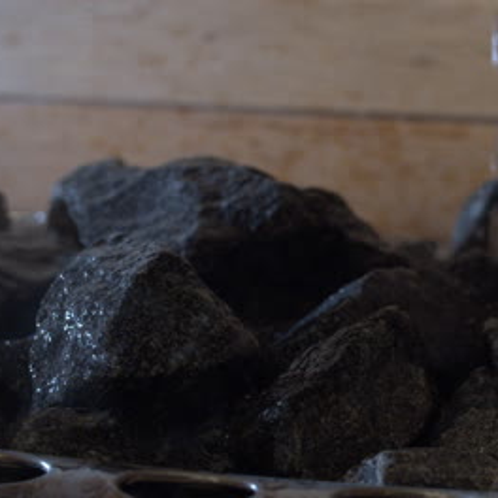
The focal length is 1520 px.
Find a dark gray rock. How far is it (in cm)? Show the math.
Position in the image: (225, 229)
Opposite edges: (59, 187), (402, 263)
Span in pixels = sqrt((402 - 59)**2 + (263 - 187)**2) = 351 px
True span ~ 16.0 cm
Distance from the camera = focal length * true span / span in pixels = 1520 * 16.0 / 351 = 69.3 cm
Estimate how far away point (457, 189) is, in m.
0.91
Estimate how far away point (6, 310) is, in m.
0.66
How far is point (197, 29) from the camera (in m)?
0.91
